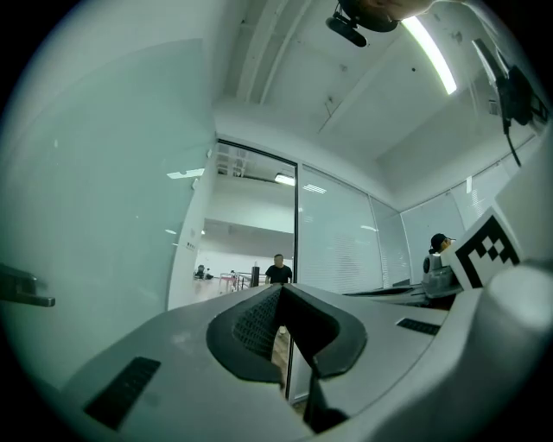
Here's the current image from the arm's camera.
[request] I'd like the distance from the camera to the spot at pixel (398, 206). Round it.
[reply] 217 cm
[request] I'd like to know which is nearer the camera: the spot at pixel (301, 150) or the spot at pixel (289, 178).
[reply] the spot at pixel (301, 150)
[request] Looking at this photo, what's the depth of the spot at pixel (377, 239)? Round it.
[reply] 152 cm
[request] Going by depth from the camera, is the spot at pixel (344, 239) the nearer one relative to the spot at pixel (340, 104)?
[reply] yes
